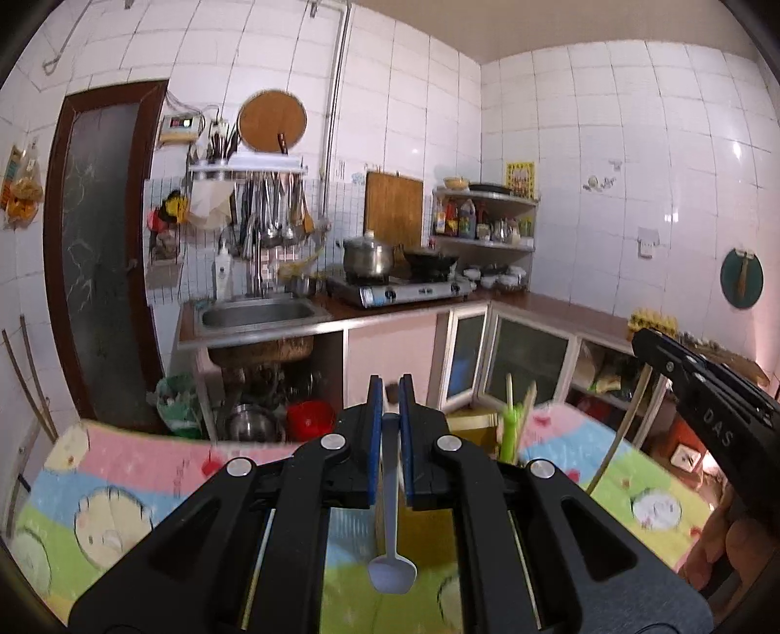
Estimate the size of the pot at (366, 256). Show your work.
True size ≈ 23.9 cm
Edge pixels: (343, 263), (392, 248)
Apparent size = √((392 - 343)² + (263 - 248)²) = 51 px
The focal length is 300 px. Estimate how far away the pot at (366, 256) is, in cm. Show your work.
Depth = focal length × true size / apparent size = 300 × 23.9 / 51 = 140.6 cm
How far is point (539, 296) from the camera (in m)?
1.871
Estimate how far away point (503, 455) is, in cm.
27.8
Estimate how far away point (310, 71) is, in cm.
125.1
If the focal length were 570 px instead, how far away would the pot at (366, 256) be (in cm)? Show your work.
Depth = focal length × true size / apparent size = 570 × 23.9 / 51 = 267.1 cm
